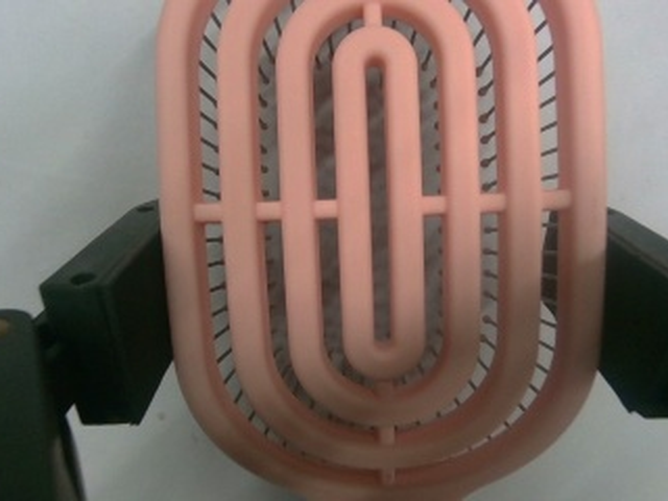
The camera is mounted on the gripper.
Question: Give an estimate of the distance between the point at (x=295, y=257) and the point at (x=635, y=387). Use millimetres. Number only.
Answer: 58

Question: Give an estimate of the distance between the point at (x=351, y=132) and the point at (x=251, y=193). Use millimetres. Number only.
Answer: 19

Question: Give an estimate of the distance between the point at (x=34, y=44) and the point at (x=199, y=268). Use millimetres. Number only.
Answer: 75

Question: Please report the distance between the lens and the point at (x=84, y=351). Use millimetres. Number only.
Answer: 66

